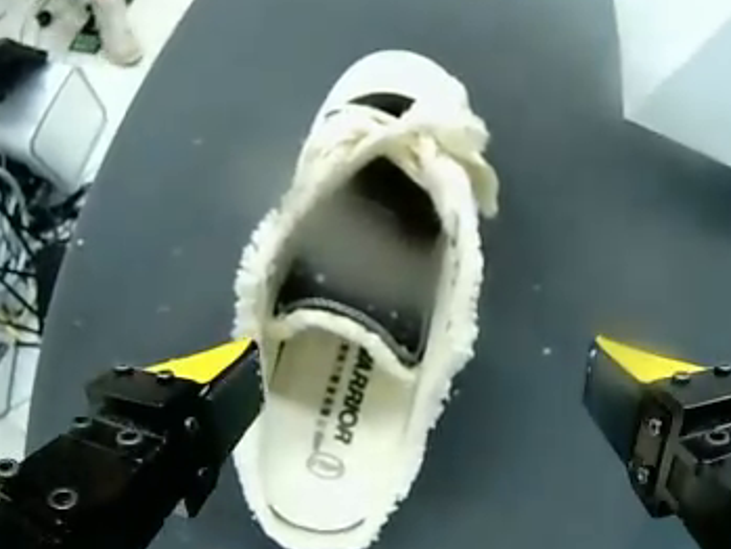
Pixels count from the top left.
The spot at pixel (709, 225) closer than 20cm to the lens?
no
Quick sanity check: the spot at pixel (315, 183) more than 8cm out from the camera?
yes
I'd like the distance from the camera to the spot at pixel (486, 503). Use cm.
22
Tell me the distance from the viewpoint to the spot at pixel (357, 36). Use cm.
28
